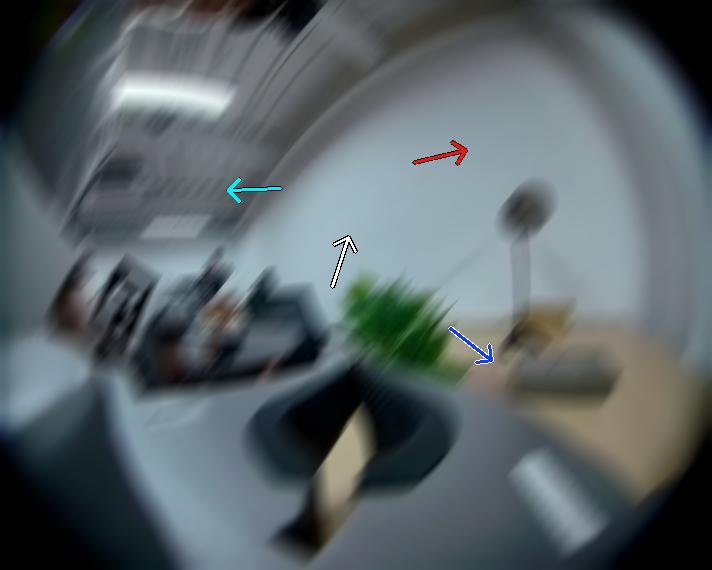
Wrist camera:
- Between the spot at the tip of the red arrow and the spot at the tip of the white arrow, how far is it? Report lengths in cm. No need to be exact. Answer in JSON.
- {"value_cm": 90}
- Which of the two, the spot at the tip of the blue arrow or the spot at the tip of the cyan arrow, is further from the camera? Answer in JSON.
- {"value": "spot at the tip of the cyan arrow"}
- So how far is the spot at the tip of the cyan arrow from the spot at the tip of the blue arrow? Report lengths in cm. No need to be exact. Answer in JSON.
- {"value_cm": 403}
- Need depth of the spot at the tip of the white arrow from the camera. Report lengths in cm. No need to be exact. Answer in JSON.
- {"value_cm": 121}
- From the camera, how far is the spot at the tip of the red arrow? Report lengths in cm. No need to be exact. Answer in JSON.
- {"value_cm": 62}
